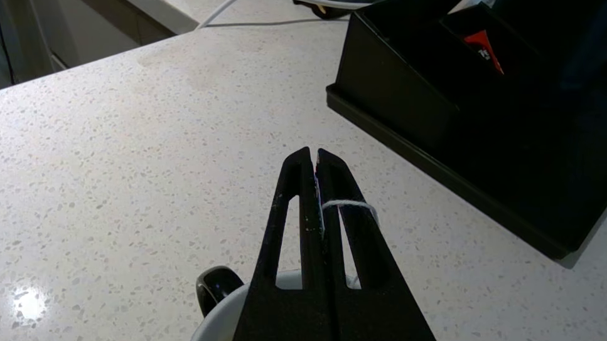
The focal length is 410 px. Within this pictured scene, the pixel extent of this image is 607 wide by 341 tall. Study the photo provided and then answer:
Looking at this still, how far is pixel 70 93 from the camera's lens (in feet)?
1.203

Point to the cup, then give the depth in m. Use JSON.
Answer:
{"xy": [208, 335], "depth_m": 0.134}

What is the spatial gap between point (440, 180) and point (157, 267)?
0.767ft

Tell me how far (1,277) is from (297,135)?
0.799 feet

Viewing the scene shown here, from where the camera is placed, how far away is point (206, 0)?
550 millimetres

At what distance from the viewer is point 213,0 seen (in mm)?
550

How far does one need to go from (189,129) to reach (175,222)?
10.3 centimetres

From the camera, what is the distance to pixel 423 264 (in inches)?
11.28

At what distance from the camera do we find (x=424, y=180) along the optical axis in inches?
13.71

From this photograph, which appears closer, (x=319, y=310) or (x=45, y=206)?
(x=319, y=310)

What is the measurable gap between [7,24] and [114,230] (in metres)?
1.295

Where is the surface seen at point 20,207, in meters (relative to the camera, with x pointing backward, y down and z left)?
(-0.271, 0.026, 0.198)

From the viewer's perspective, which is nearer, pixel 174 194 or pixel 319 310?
pixel 319 310

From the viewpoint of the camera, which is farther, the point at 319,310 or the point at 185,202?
the point at 185,202

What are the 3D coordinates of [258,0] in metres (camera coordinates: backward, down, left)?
(-0.562, -0.232, 0.063)

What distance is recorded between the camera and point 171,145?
336mm

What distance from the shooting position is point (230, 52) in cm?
45.4

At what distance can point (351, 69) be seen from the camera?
0.370m
